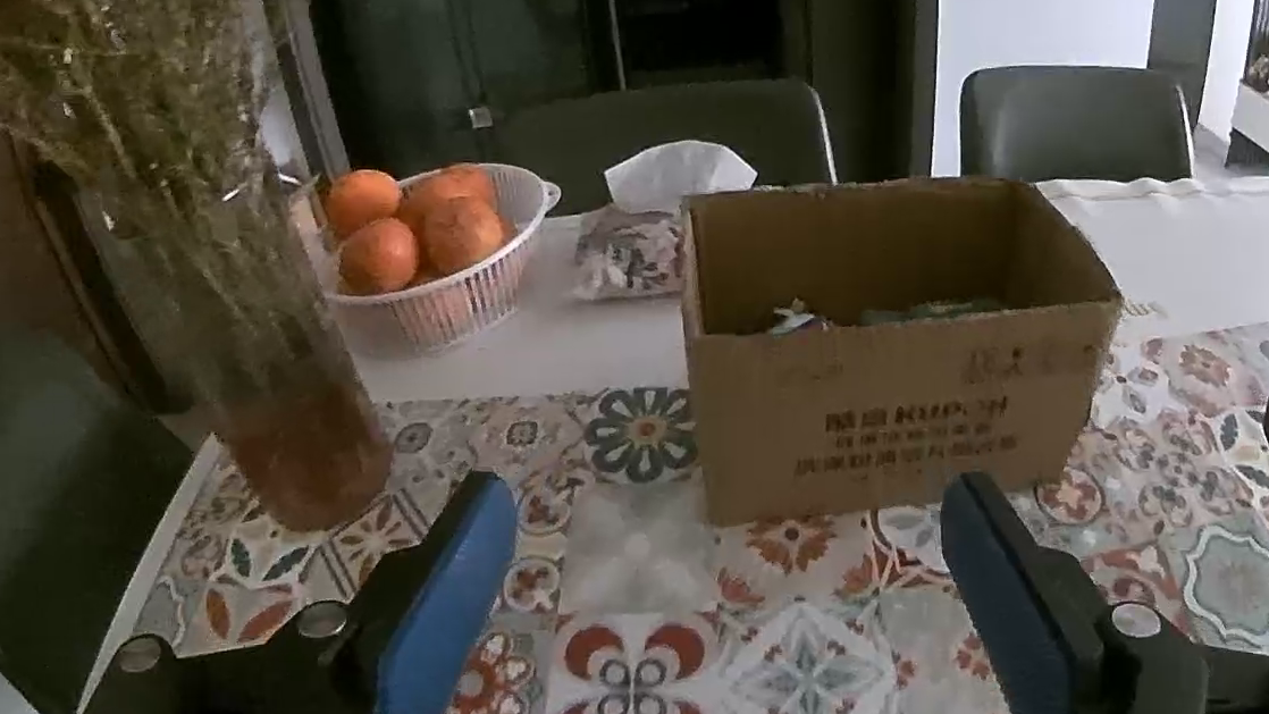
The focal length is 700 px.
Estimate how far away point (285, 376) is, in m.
0.371
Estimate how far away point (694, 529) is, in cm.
41.5
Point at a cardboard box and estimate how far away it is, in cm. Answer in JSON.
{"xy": [896, 392], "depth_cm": 34.9}
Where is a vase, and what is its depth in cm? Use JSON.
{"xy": [283, 346], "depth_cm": 36.6}
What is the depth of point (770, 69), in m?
1.724
